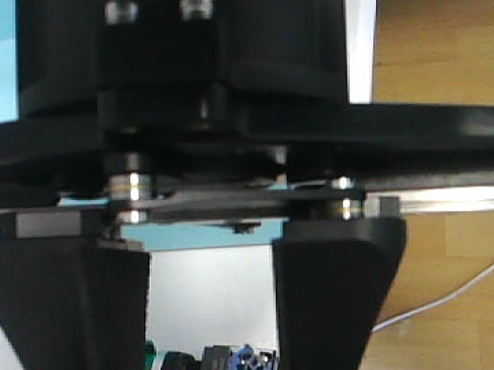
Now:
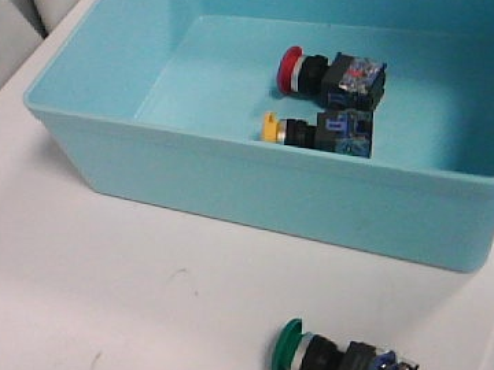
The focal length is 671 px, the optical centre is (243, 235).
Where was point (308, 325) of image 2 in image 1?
[157, 343]
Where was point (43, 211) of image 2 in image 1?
out of view
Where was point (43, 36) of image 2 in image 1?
out of view
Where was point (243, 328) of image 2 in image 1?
hidden
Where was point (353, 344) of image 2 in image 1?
[207, 350]
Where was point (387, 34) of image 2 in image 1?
hidden
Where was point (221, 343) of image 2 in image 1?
out of view
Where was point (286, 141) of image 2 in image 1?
hidden
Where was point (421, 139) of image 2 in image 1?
hidden
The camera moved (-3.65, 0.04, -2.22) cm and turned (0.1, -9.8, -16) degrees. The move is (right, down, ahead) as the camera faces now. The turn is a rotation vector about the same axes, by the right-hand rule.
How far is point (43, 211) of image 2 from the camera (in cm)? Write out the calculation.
In image 1: out of view, so can't triangulate
Depth ≈ 51.8 cm
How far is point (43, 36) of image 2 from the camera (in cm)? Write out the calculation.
In image 1: out of view, so can't triangulate
Depth ≈ 67.3 cm
